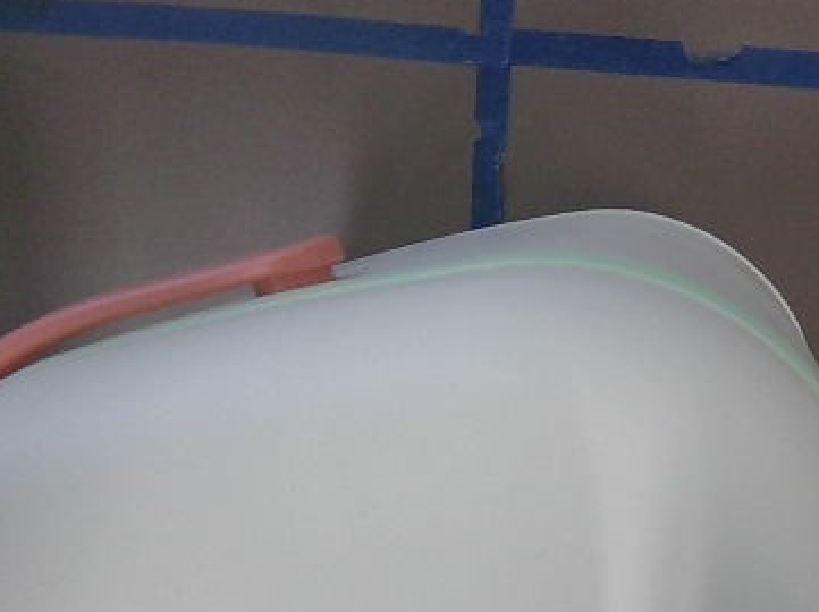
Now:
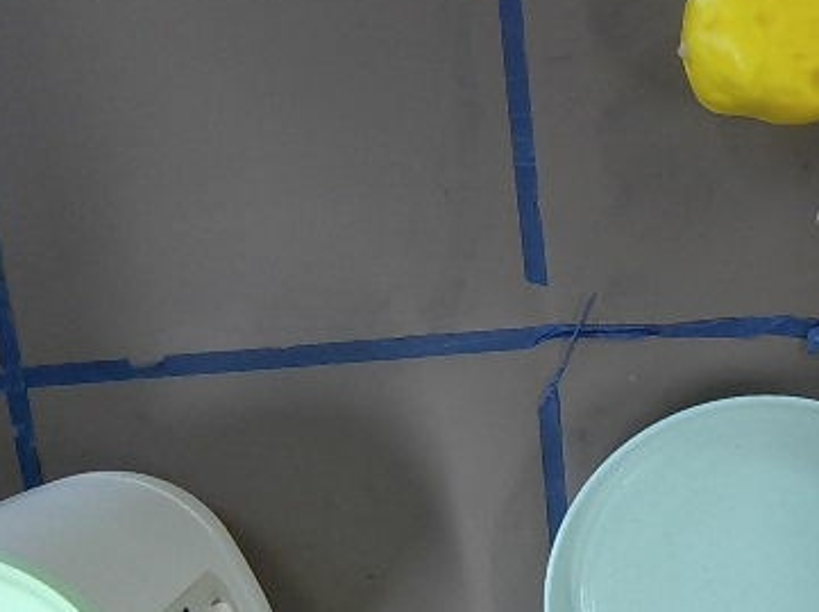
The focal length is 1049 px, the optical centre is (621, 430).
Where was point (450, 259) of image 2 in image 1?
out of view
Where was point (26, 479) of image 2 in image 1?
[477, 209]
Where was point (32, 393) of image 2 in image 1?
[518, 74]
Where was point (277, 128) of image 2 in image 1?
out of view
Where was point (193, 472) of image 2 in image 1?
[736, 243]
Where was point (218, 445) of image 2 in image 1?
[787, 206]
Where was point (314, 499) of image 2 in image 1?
out of view
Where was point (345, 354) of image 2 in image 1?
out of view
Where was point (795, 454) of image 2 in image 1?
out of view
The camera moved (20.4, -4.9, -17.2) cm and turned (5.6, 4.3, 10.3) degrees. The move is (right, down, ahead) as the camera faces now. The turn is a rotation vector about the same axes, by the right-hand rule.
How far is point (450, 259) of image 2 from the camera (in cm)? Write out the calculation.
Match in image 1: out of view, so can't triangulate
Depth ≈ 47.4 cm
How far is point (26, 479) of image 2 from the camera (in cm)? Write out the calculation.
Match in image 1: (477, 209)
Lens distortion: small
With the camera's turn undone = (477, 209) rotated by (-5.6, -4.3, -10.3) degrees = (371, 348)
Shift in x = 371 − 26 = 345 px
Pixels from centre = 371 − 621 = -250 px
Depth = (focal length × move right − pixels from centre × move ahead) / shift = (1049 × 20.4 − (-250) × (-17.2)) / 345 = (21399.6 − 4300) / 345 = 17099.6 / 345 = 49.6 cm
